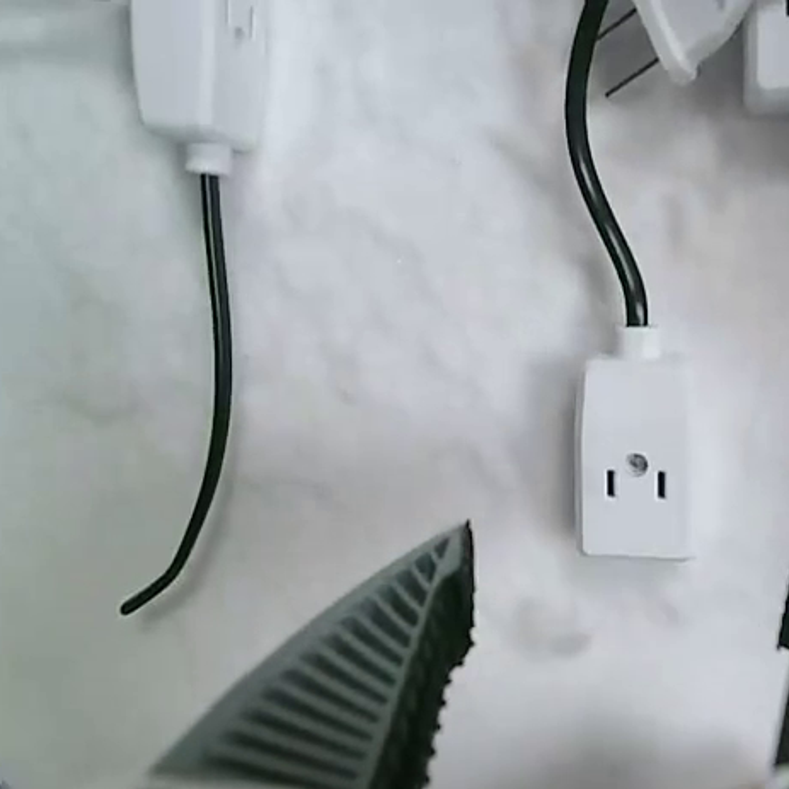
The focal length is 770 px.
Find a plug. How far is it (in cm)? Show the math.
Pixel: (634, 413)
Edges: (632, 327), (635, 556)
Span in the image = √((635 - 632)² + (556 - 327)²) = 229 px
Real span ≈ 5.4 cm
Depth = focal length · real span / span in the image = 770 · 5.4 / 229 = 18.2 cm
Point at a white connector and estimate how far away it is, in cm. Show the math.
Pixel: (200, 50)
Edges: (137, 87), (264, 87)
Span in the image = 264 - 137 = 127 px
Real span ≈ 2.8 cm
Depth = focal length · real span / span in the image = 770 · 2.8 / 127 = 17.0 cm
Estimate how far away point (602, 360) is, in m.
0.18
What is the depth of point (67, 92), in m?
0.19
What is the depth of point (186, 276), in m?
0.20
